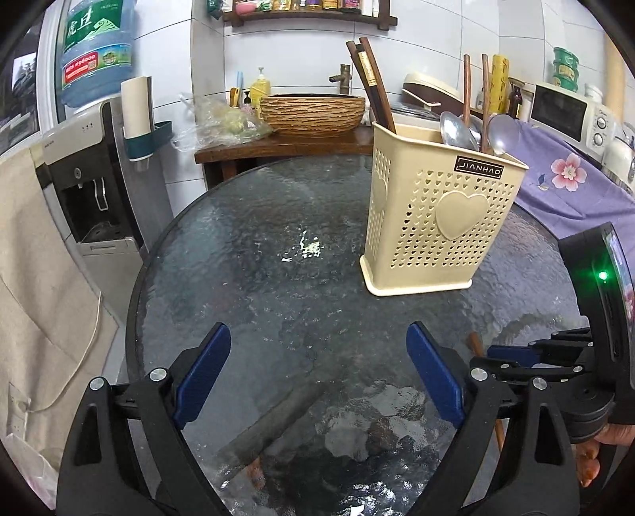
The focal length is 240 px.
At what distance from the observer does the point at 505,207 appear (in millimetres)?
174

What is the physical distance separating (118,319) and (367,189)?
1.107 m

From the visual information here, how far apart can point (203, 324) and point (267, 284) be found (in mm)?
78

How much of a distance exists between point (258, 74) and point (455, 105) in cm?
88.6

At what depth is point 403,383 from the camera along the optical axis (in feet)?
0.554

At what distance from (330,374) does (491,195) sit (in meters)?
0.201

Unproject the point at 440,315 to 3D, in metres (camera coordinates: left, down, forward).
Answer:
(-0.125, 0.060, 0.220)

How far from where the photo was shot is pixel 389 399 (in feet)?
0.520

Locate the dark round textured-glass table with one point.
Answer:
(246, 246)

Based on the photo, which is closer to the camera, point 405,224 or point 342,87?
point 405,224

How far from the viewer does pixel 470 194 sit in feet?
0.541

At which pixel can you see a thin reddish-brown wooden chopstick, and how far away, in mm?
(475, 343), 190 mm

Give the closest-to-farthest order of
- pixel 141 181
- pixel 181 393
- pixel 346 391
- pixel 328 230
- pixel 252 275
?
pixel 181 393 < pixel 346 391 < pixel 252 275 < pixel 328 230 < pixel 141 181

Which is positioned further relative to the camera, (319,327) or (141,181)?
(141,181)

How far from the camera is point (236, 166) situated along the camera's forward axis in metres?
0.724

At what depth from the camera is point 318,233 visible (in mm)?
324

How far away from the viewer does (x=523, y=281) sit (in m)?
0.255

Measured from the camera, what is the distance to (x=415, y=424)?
14.1cm

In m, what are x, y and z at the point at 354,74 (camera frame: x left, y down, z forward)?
(-0.173, -0.843, 0.898)
